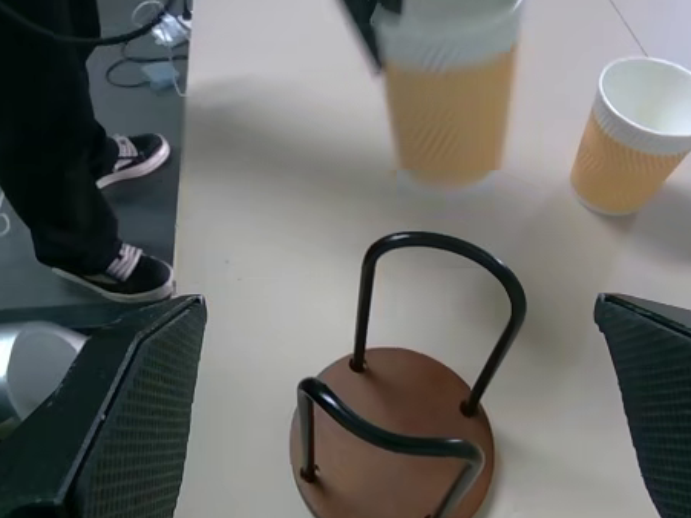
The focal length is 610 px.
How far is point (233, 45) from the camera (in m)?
0.518
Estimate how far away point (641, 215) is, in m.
0.418
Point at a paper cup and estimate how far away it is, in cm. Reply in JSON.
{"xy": [656, 109], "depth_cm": 39.1}
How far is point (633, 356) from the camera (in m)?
0.092
